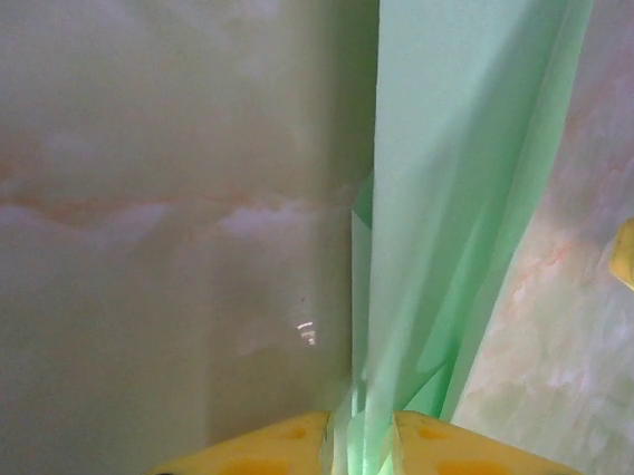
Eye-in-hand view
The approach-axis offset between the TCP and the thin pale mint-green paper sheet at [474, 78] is 0.04 metres.
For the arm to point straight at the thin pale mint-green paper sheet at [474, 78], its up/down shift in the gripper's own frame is 0.06 metres up.
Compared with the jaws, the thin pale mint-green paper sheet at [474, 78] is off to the right.
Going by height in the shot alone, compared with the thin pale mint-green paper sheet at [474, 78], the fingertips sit lower.
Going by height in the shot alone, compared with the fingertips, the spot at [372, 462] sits lower.
